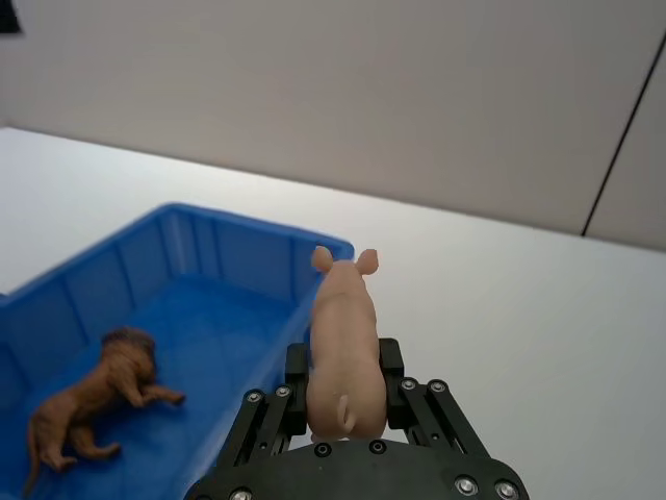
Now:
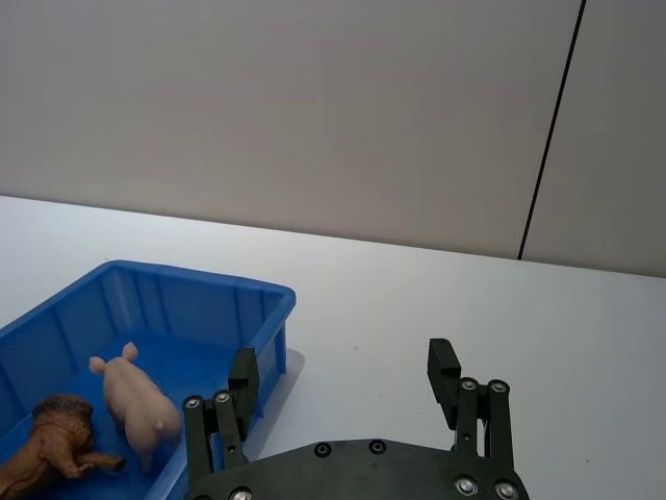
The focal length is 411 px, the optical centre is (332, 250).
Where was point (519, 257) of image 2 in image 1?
[583, 234]
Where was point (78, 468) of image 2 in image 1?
[142, 397]
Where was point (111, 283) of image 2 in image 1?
[169, 225]
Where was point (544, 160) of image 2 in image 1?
[628, 130]
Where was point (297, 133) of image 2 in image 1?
[358, 86]
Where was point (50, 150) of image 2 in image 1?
[108, 91]
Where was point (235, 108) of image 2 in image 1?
[296, 56]
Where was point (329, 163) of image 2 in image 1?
[389, 119]
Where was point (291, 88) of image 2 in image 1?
[357, 36]
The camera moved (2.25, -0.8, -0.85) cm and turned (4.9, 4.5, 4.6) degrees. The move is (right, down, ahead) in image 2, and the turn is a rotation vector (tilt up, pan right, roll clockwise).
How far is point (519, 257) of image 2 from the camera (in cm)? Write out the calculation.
Match in image 1: (583, 234)
Lens distortion: small
Corrected for the turn = (583, 234) rotated by (-4.9, -4.5, -4.6) degrees = (540, 251)
Disparity in x = 540 - 519 = 21 px
Pixels from centre = 540 - 332 = 208 px
Depth = (focal length · move right - pixels from centre · move ahead) / disparity = (411 · 2.25 - 208 · (-0.85)) / 21 = (924.75 - (-176.8)) / 21 = 1101.55 / 21 = 52.5 cm
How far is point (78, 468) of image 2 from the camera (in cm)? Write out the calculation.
Match in image 1: (142, 397)
Lens distortion: small
Corrected for the turn = (142, 397) rotated by (-4.9, -4.5, -4.6) degrees = (108, 463)
Disparity in x = 108 - 78 = 30 px
Pixels from centre = 108 - 332 = -224 px
Depth = (focal length · move right - pixels from centre · move ahead) / disparity = (411 · 2.25 - (-224) · (-0.85)) / 30 = (924.75 - 190.4) / 30 = 734.35 / 30 = 24.5 cm
